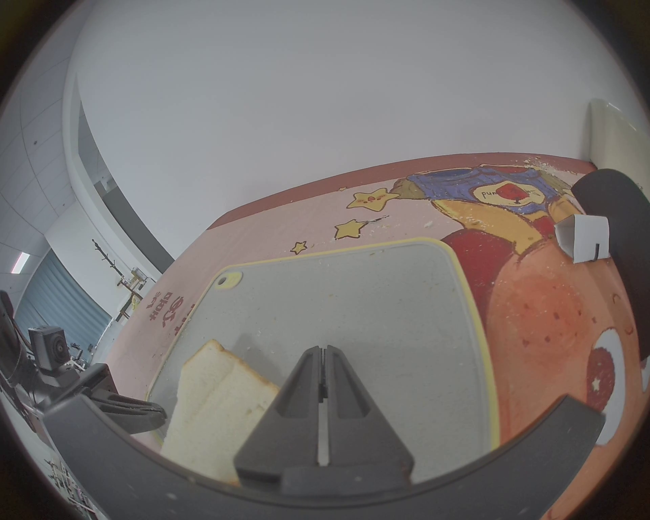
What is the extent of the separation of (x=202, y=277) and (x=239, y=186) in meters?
0.328

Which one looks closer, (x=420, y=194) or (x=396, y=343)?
(x=396, y=343)

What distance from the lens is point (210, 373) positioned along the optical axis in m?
0.081

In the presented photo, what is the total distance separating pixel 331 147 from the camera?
0.324 meters

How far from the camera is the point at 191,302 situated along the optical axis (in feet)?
0.649

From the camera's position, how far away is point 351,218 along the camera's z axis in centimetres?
20.1

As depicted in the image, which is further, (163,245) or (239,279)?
(163,245)

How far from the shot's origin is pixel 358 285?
0.123 metres

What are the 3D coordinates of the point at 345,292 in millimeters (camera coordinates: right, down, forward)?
(15, 23, 123)

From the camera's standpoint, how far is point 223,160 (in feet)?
1.336

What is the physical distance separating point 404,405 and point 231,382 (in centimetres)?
9.1

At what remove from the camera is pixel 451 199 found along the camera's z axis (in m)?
0.162

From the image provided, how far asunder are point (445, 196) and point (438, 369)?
0.595 ft

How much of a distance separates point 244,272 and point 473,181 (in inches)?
12.13

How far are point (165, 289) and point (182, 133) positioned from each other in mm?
466

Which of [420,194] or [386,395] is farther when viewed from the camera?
[420,194]

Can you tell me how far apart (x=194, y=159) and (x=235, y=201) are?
200 mm

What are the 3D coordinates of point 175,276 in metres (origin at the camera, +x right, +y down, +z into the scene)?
(-0.315, 0.034, 0.301)

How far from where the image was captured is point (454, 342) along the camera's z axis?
0.071m

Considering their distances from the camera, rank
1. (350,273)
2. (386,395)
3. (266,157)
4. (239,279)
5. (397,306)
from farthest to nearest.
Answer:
1. (266,157)
2. (239,279)
3. (350,273)
4. (397,306)
5. (386,395)

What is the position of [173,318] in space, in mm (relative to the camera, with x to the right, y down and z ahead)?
(-207, 80, 187)

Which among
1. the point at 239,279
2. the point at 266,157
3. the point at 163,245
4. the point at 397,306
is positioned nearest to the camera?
the point at 397,306

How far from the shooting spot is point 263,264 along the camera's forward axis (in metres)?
0.191
